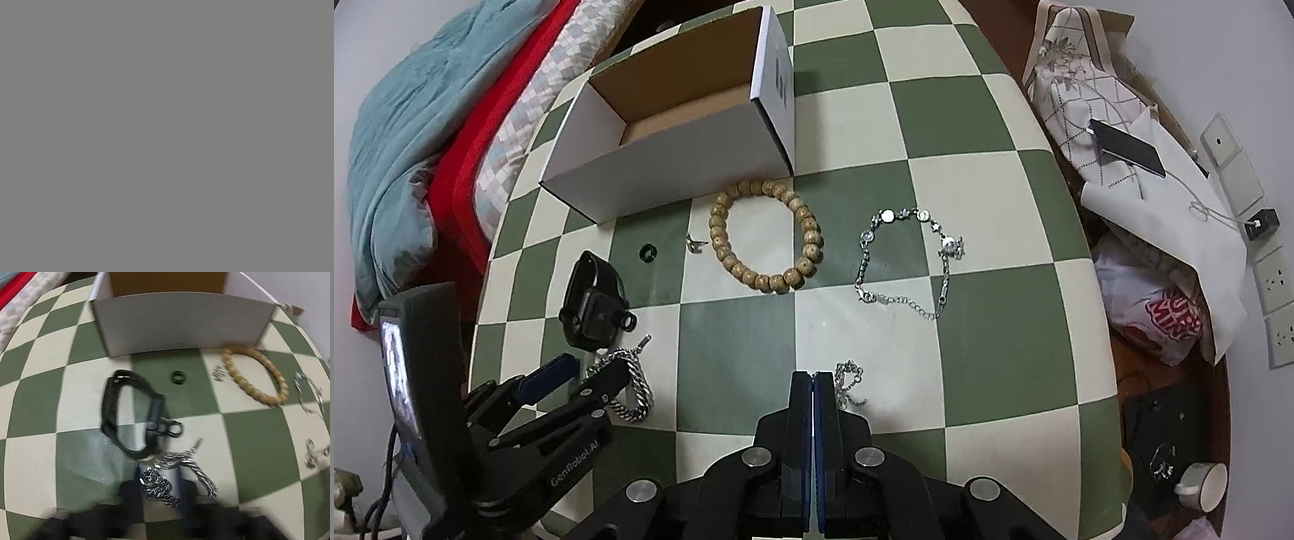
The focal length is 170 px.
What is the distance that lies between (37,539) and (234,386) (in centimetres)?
18.9

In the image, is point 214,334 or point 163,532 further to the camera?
point 214,334

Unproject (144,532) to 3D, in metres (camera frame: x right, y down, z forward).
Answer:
(-0.014, 0.094, 0.103)

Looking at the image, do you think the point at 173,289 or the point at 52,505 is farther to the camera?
the point at 173,289

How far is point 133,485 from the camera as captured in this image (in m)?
0.090

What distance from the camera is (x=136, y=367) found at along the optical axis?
0.554 feet

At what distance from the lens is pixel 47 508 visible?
10.4 cm

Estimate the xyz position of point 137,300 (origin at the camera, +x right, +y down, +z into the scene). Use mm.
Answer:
(-21, -86, 121)

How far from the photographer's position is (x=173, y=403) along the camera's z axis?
0.152 metres

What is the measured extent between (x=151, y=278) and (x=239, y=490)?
27.0 centimetres

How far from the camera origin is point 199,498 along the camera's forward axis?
0.266 feet

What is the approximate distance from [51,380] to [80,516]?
0.510 ft

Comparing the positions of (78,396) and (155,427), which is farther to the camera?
(78,396)

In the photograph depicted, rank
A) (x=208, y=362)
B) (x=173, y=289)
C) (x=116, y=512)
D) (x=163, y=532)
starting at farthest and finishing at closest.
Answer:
1. (x=173, y=289)
2. (x=208, y=362)
3. (x=163, y=532)
4. (x=116, y=512)

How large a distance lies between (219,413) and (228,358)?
2.56 inches

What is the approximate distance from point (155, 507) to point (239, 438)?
9.0 cm

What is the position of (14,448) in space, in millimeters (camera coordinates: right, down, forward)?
(-156, 40, 125)

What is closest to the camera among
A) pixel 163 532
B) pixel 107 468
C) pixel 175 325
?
pixel 163 532

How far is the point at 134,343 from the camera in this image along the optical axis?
0.166 m

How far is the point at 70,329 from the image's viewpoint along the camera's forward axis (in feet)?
0.662

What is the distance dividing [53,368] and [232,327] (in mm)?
203

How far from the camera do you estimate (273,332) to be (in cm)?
21.4

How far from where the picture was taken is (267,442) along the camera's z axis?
138 mm
